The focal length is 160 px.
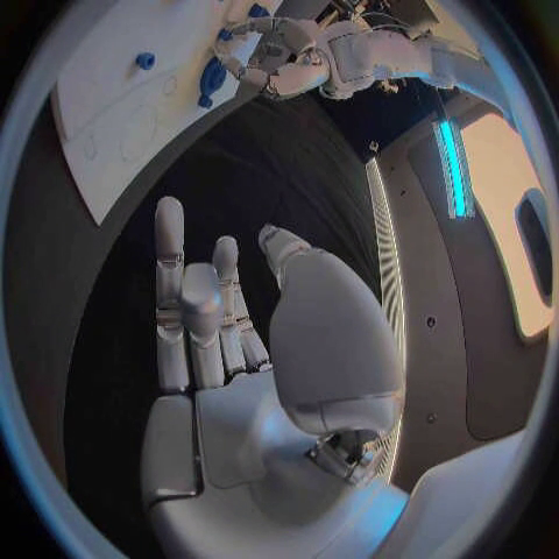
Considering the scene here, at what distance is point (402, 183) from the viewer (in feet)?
5.896

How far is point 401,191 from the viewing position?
180.3 centimetres
